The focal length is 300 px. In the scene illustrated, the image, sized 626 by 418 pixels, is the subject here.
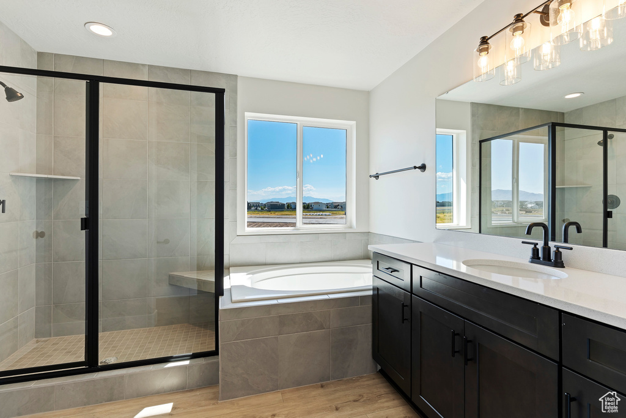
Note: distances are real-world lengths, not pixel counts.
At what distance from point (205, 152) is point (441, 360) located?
191 centimetres

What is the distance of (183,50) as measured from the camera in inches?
95.7

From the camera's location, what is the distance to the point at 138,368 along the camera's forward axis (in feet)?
6.42

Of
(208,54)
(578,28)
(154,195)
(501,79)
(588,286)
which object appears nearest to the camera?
(588,286)

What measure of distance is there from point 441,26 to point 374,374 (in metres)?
2.47

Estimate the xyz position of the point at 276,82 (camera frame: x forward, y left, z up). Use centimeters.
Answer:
(301, 37, 128)

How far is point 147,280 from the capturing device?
2.02 metres

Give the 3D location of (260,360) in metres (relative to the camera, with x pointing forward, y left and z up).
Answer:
(1.88, 0.33, -0.95)

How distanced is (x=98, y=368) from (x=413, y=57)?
323cm

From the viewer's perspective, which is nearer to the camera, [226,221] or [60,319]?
[60,319]

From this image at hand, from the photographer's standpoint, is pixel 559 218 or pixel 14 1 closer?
pixel 559 218

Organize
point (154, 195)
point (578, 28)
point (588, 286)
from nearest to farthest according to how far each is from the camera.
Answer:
point (588, 286)
point (578, 28)
point (154, 195)

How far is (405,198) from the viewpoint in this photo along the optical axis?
8.66 ft

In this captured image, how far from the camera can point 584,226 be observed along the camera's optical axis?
1308 mm

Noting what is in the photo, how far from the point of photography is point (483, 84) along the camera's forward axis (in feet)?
5.95

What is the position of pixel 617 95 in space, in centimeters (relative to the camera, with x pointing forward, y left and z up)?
(119, -122, 45)

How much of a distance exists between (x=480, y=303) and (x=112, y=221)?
2.15 metres

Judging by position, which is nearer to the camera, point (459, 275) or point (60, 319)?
point (459, 275)

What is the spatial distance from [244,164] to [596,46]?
254 centimetres

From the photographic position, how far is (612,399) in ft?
2.56

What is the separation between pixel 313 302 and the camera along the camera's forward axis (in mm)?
1986

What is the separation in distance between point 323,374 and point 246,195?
69.1 inches

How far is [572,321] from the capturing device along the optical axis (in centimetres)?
88
